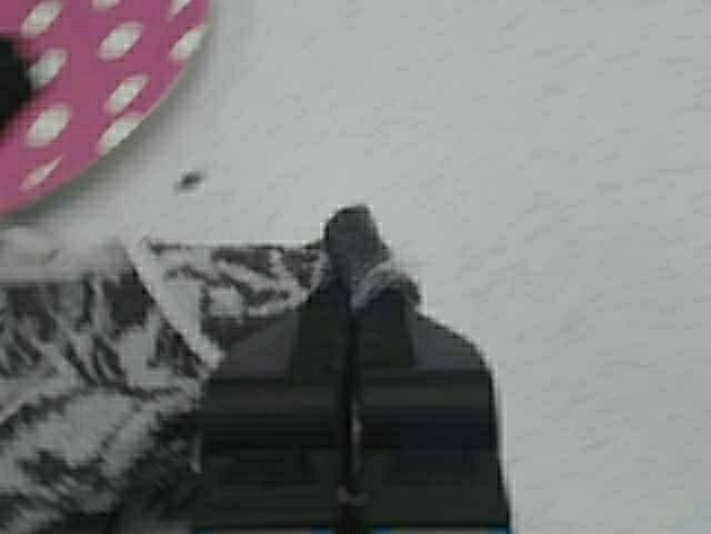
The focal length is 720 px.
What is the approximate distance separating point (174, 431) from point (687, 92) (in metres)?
0.23

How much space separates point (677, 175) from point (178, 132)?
0.645 feet

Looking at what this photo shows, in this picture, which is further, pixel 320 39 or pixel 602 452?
pixel 320 39

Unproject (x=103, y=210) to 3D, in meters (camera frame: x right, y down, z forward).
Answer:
(-0.112, -0.016, 0.280)

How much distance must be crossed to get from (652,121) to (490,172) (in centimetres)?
6.7

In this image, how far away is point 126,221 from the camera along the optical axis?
27.7cm

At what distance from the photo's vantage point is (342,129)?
0.943 ft

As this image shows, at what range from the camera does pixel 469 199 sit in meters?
0.27

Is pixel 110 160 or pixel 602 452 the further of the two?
pixel 110 160

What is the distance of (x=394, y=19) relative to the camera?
31.5 centimetres

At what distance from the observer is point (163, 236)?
0.27 meters

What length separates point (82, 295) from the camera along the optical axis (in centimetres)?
24.0

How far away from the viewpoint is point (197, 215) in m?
0.27

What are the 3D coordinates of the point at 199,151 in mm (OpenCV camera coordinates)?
(-77, -40, 289)

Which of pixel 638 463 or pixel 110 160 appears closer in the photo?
pixel 638 463

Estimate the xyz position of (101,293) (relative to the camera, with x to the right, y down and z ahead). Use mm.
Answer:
(-96, 14, 239)

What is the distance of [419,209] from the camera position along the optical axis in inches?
10.44

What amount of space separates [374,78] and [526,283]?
11.2 cm

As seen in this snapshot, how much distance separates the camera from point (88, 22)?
12.95 inches

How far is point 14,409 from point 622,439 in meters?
0.19

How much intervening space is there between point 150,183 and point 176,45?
2.72 inches
